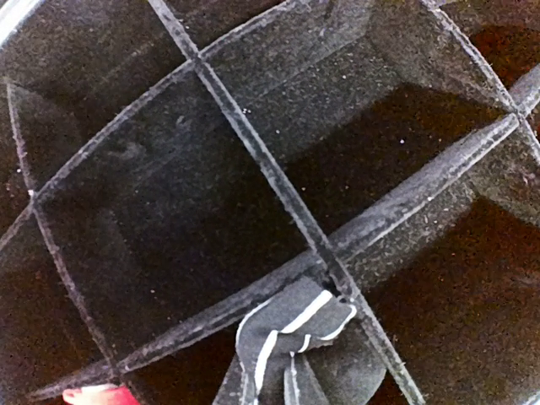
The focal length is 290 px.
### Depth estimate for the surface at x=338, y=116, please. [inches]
5.1 in

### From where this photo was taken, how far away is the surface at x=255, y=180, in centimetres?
13.3 cm

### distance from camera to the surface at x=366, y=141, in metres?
0.127 m

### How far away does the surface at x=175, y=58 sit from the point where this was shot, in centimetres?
14.3 cm

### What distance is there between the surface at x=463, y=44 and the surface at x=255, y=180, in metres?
0.105 m

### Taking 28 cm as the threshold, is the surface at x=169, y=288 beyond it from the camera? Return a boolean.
False

